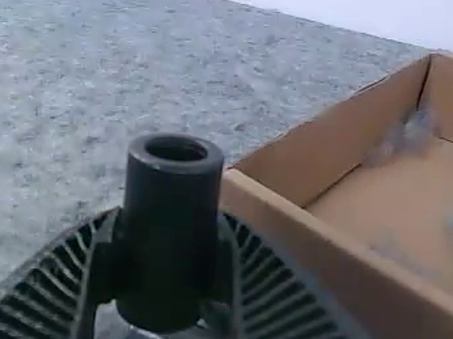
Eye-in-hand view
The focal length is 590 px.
Tell me how wide the sleeve at 168,225 is. No need to be exact. Write numbers in words.
=> Two centimetres.
How far from the camera would you say the sleeve at 168,225 is? No need to be exact. Write numbers in words.
=> Eleven centimetres.
How long is it, the sleeve at 168,225? No need to be exact. Write numbers in words.
=> Four centimetres.
